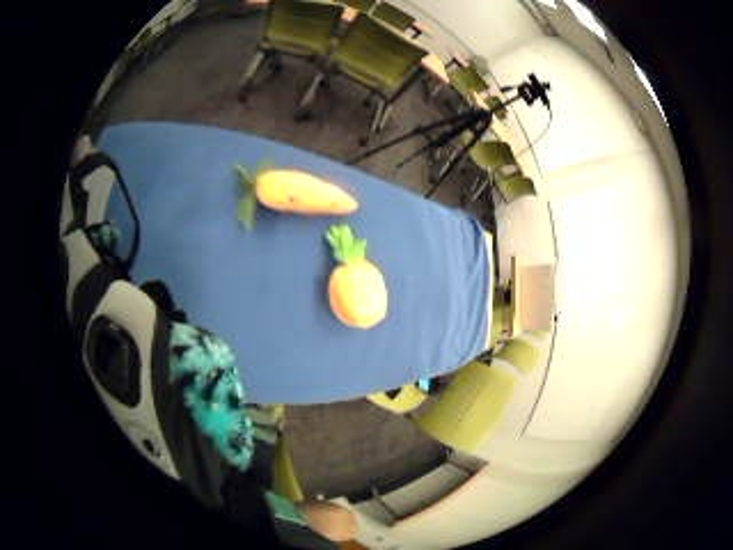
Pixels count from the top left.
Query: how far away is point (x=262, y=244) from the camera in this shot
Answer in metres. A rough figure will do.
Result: 0.24 m
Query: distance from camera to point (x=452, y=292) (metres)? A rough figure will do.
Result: 0.46 m
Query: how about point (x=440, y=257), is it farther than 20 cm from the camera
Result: yes
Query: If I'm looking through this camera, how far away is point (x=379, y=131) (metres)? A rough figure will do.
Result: 1.26 m
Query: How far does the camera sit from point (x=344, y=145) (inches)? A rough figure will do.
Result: 43 in
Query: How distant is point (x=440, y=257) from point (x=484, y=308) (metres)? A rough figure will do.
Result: 0.30 m
